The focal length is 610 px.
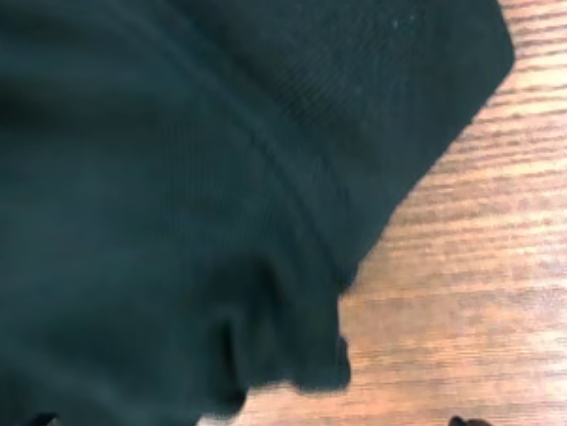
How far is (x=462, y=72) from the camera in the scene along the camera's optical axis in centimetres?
13.8

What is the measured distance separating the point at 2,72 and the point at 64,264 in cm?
4.9

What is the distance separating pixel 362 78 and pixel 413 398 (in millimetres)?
84

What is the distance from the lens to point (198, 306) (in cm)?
15.4

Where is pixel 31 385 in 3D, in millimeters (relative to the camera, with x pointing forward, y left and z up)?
(164, 69, -47)

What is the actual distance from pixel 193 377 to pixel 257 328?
22mm

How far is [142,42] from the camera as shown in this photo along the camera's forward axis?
139 millimetres

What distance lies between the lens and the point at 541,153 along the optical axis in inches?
5.66

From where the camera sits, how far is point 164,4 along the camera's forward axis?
0.137 m

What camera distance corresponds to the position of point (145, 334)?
157 millimetres

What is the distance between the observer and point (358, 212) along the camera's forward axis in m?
0.147

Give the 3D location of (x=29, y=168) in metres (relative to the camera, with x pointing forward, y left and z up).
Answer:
(0.148, 0.062, 0.011)

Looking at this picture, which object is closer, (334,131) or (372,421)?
(334,131)

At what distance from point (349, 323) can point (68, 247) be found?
74mm

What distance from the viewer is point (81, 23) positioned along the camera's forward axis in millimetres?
139

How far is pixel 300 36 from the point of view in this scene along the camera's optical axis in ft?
0.443

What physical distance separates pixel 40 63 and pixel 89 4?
0.059 feet

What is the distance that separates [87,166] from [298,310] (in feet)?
0.205

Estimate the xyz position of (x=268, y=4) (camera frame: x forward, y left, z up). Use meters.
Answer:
(0.134, 0.003, 0.046)
